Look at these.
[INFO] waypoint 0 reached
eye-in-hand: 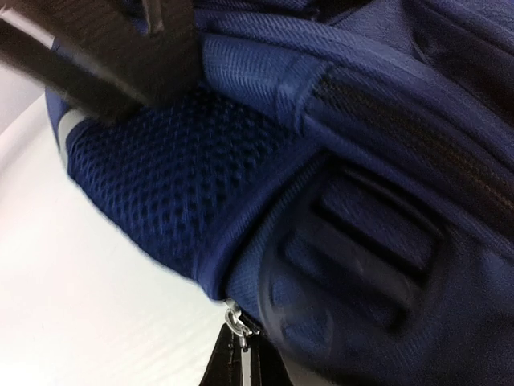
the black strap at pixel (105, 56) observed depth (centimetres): 4.5
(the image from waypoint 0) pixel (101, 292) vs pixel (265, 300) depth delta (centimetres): 6.6
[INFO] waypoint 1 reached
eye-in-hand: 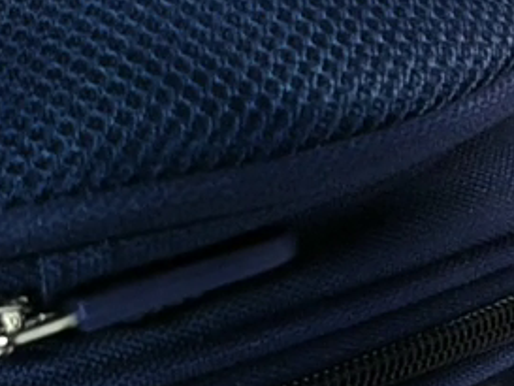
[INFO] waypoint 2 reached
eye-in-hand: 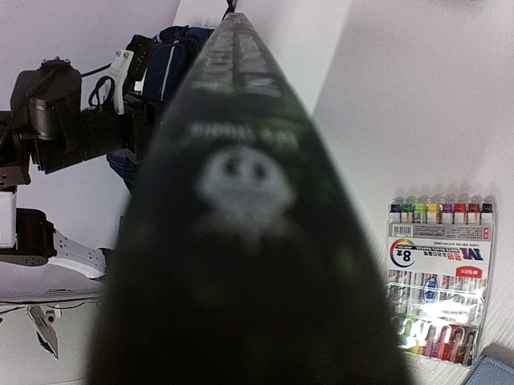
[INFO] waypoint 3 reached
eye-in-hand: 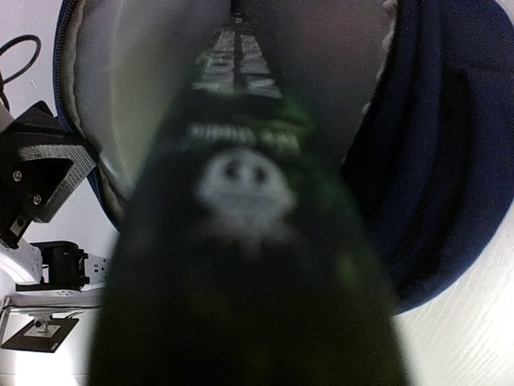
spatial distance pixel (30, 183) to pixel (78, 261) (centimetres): 36.7
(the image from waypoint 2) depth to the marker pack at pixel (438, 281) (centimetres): 18.6
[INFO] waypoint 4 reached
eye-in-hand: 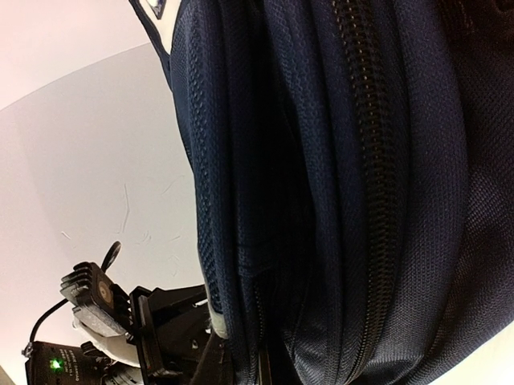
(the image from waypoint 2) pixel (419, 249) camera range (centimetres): 20.3
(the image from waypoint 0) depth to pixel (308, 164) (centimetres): 6.4
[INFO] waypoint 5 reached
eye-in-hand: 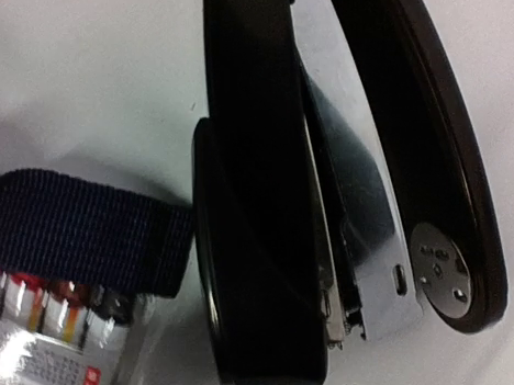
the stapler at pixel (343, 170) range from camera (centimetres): 8.4
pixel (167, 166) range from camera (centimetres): 9.8
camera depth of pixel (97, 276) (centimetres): 8.7
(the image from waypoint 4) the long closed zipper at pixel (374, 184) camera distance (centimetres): 6.8
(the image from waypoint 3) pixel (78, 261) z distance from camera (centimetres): 43.4
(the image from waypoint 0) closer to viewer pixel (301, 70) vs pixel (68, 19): pixel (68, 19)
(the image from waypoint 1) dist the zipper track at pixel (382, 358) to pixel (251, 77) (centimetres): 4.7
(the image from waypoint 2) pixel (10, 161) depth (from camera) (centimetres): 20.4
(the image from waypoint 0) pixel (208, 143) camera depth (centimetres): 7.3
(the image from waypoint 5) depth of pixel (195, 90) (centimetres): 10.1
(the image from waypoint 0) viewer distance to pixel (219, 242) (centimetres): 6.3
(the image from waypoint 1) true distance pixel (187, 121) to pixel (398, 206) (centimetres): 3.6
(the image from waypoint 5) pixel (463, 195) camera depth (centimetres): 7.7
